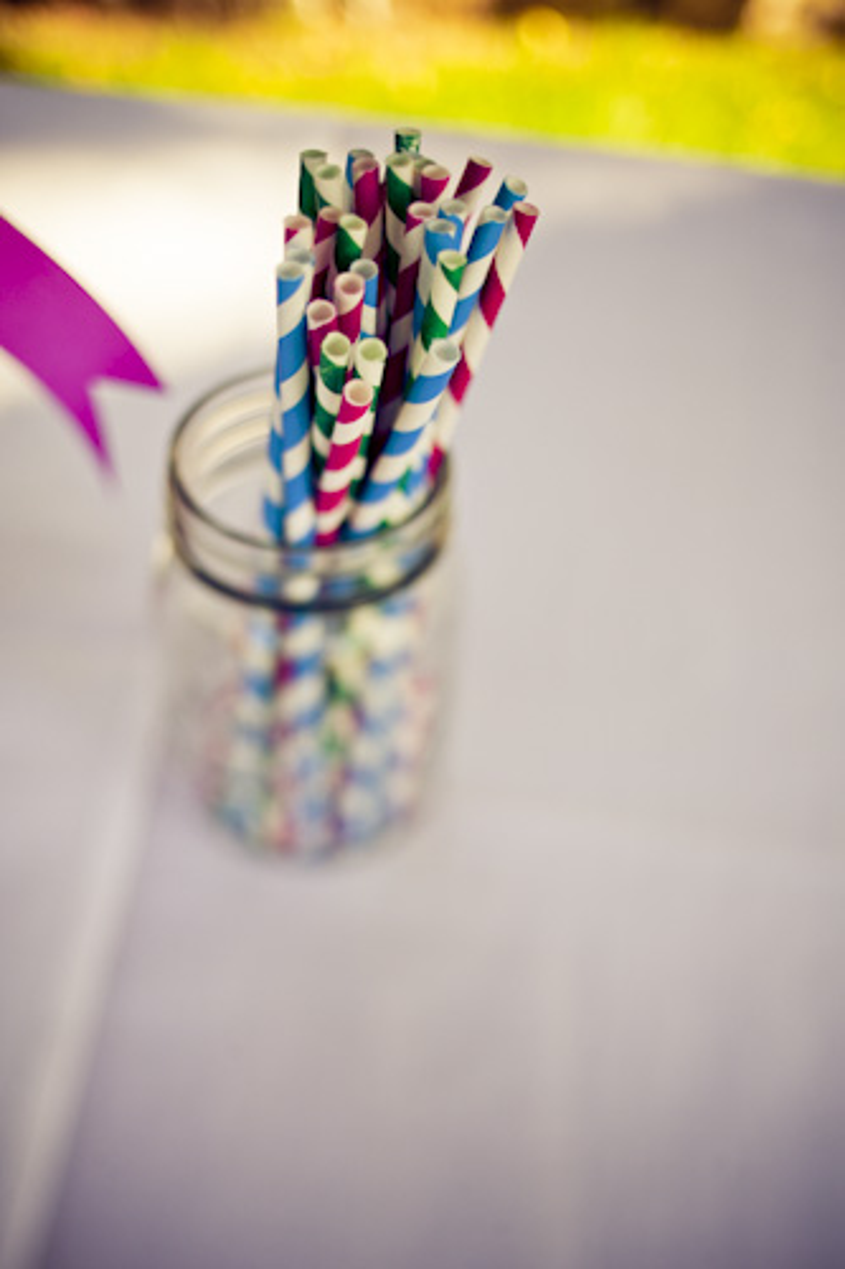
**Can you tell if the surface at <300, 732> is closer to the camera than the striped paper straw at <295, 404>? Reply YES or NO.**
NO.

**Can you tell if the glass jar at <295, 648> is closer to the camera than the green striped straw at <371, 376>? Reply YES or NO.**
NO.

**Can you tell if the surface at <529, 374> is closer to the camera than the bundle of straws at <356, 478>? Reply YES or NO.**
NO.

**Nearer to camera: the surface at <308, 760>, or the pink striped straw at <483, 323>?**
The pink striped straw at <483, 323>.

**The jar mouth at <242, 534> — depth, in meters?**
0.46m.

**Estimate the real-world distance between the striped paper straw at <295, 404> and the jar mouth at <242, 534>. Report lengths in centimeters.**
4cm.

